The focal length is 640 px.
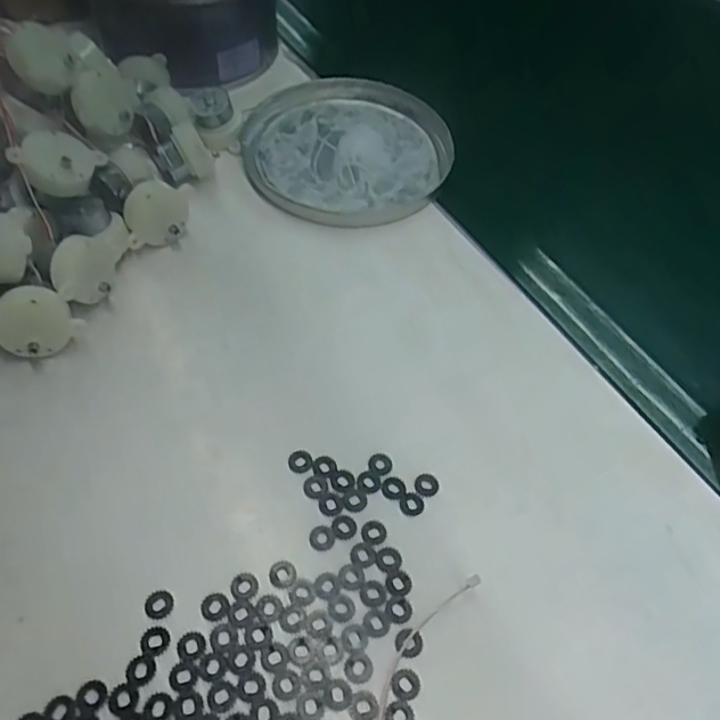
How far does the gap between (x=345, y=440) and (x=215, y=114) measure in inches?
8.87

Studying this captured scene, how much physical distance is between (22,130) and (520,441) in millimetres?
292

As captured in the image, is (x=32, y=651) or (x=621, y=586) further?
(x=621, y=586)

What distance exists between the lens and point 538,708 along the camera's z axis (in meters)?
0.234

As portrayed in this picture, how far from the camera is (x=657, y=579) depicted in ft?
0.874

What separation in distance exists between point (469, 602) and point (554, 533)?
51mm

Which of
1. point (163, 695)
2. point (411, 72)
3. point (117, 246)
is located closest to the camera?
point (163, 695)

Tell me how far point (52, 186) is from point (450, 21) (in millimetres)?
530

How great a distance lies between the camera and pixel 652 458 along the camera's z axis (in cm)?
30.3

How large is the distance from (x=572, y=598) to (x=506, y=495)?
0.163ft

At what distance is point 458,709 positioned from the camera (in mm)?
233

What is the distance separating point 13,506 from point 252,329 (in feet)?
0.426

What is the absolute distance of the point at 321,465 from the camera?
0.932ft

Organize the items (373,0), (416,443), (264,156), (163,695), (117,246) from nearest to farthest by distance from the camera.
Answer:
(163,695) < (416,443) < (117,246) < (264,156) < (373,0)

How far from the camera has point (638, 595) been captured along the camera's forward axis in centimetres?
26.2

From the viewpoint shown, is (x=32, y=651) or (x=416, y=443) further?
(x=416, y=443)

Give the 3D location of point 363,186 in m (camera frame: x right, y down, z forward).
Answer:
(0.002, -0.108, 0.397)

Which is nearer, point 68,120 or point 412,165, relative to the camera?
point 68,120

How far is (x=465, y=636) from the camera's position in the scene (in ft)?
0.808

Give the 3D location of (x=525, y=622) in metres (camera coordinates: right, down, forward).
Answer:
(0.065, 0.103, 0.250)

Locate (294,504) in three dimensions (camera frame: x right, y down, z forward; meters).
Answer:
(-0.028, 0.062, 0.275)

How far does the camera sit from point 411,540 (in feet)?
0.880

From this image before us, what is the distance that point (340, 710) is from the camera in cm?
23.0
